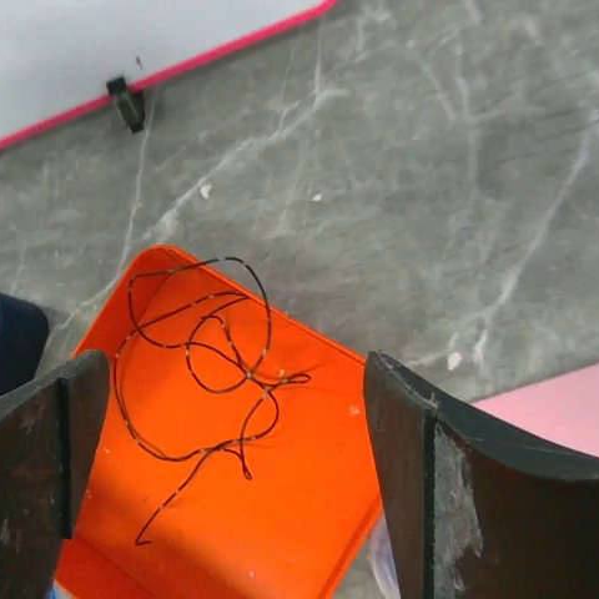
The approach-axis offset between the TCP and the orange tray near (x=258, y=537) is 15 mm.
Relative to the jaws, the side-to-side position of the orange tray is 8 mm right.
